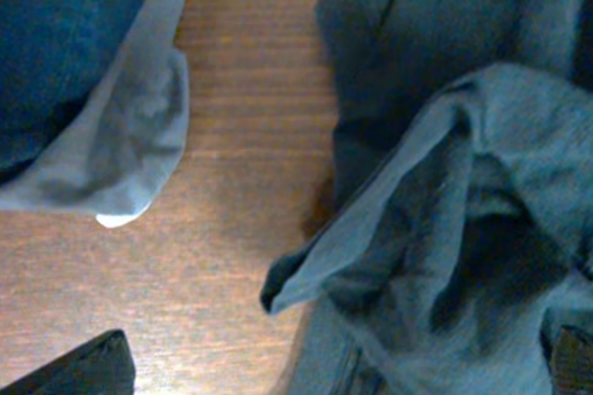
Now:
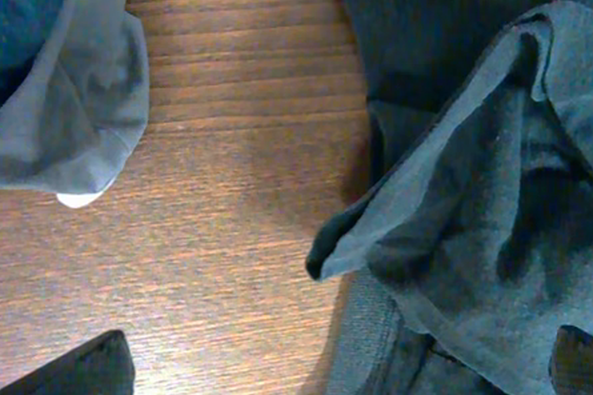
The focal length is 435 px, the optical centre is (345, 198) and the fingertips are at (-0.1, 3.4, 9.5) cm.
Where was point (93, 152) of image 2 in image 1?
[135, 178]
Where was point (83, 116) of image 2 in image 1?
[128, 144]
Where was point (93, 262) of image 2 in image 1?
[124, 279]
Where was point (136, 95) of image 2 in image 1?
[176, 124]
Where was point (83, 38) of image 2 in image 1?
[135, 70]
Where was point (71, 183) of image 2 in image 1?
[113, 207]
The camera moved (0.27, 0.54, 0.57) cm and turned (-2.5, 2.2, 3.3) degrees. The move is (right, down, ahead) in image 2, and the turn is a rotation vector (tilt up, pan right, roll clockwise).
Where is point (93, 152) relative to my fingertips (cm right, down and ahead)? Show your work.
Same point in image 1: (135, 178)
Lens distortion: small
Corrected for the turn = (135, 178) rotated by (2.5, -2.2, -3.3) degrees = (112, 171)
Parallax in x = 112 - 93 = 19 px
Pixels from centre = 112 - 345 = -233 px
Depth = (focal length * move right - pixels from centre * move ahead) / parallax = (435 * 0.27 - (-233) * 0.57) / 19 = (117.45 - (-132.81)) / 19 = 250.26 / 19 = 13.2 cm
Right of the camera = (x - centre x) * depth / focal length = (93 - 345) * 13.2 / 435 = -7.6 cm
Down from the camera = (y - centre y) * depth / focal length = (152 - 198) * 13.2 / 435 = -1.4 cm
From the fingertips = (right, down, depth) - fingertips = (-7.6, -1.4, 13.2) - (-0.1, 3.4, 9.5) = (-7.5, -4.8, 3.7) cm
Between the fingers? no
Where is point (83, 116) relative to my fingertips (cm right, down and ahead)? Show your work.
Same point in image 1: (128, 144)
Lens distortion: small
Corrected for the turn = (128, 144) rotated by (2.5, -2.2, -3.3) degrees = (102, 137)
Parallax in y = 137 - 116 = 21 px
Pixels from centre = 137 - 198 = -61 px
Depth = (focal length * move down - pixels from centre * move ahead) / parallax = (435 * 0.54 - (-61) * 0.57) / 21 = (234.9 - (-34.77)) / 21 = 269.67 / 21 = 12.8 cm
Right of the camera = (x - centre x) * depth / focal length = (83 - 345) * 12.8 / 435 = -7.7 cm
Down from the camera = (y - centre y) * depth / focal length = (116 - 198) * 12.8 / 435 = -2.4 cm
From the fingertips = (right, down, depth) - fingertips = (-7.7, -2.4, 12.8) - (-0.1, 3.4, 9.5) = (-7.6, -5.8, 3.3) cm
Between the fingers? no
